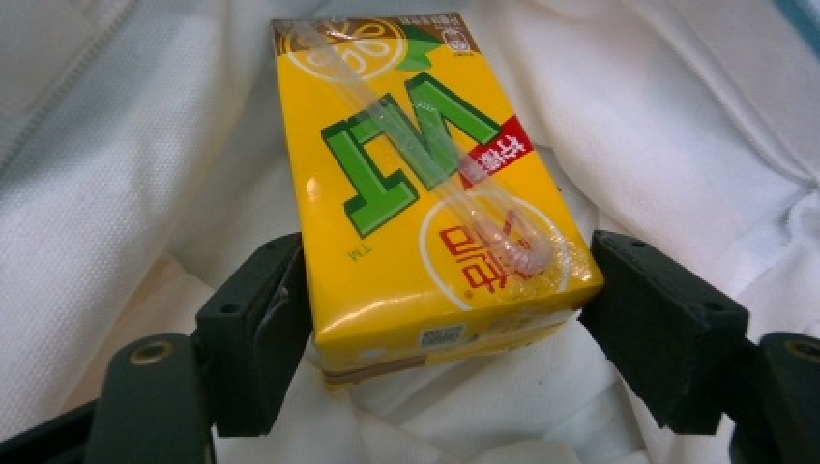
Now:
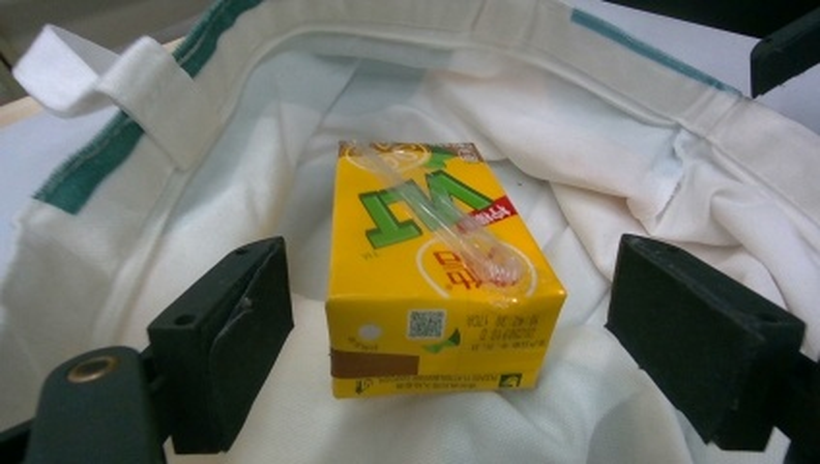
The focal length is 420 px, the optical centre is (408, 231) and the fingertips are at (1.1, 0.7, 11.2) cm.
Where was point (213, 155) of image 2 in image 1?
[86, 81]
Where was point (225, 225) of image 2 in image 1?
[90, 215]
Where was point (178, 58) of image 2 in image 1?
out of view
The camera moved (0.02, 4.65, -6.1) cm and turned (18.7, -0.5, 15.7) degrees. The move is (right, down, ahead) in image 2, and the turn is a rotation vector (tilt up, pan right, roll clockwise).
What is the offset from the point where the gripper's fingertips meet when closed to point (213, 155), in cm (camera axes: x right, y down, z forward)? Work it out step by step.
Same point in image 1: (86, 81)
Lens distortion: small
Without the rotation = (86, 81) rotated by (-18.7, 0.5, -15.7) degrees = (91, 310)
Shift in y = 310 - 155 = 155 px
Pixels from centre = 310 - 231 = 79 px
Depth = (focal length * move down - pixels from centre * move ahead) / shift = (420 * 4.65 - 79 * (-6.1)) / 155 = (1953 - (-481.9)) / 155 = 2434.9 / 155 = 15.7 cm
Right of the camera = (x - centre x) * depth / focal length = (213 - 408) * 15.7 / 420 = -7.3 cm
Down from the camera = (y - centre y) * depth / focal length = (155 - 231) * 15.7 / 420 = -2.8 cm
From the fingertips = (right, down, depth) - fingertips = (-7.3, -2.8, 15.7) - (1.1, 0.7, 11.2) = (-8.4, -3.5, 4.5) cm
Between the fingers? no
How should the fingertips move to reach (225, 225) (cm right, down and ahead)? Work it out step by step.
Same point in image 1: (90, 215)
Lens distortion: small
Without the rotation = (90, 215) rotated by (-18.7, 0.5, -15.7) degrees = (99, 449)
Shift in y = 449 - 225 = 224 px
Pixels from centre = 449 - 231 = 218 px
Depth = (focal length * move down - pixels from centre * move ahead) / shift = (420 * 4.65 - 218 * (-6.1)) / 224 = (1953 - (-1329.8)) / 224 = 3282.8 / 224 = 14.7 cm
Right of the camera = (x - centre x) * depth / focal length = (225 - 408) * 14.7 / 420 = -6.4 cm
Down from the camera = (y - centre y) * depth / focal length = (225 - 231) * 14.7 / 420 = -0.2 cm
From the fingertips = (right, down, depth) - fingertips = (-6.4, -0.2, 14.7) - (1.1, 0.7, 11.2) = (-7.5, -0.9, 3.5) cm
Between the fingers? no
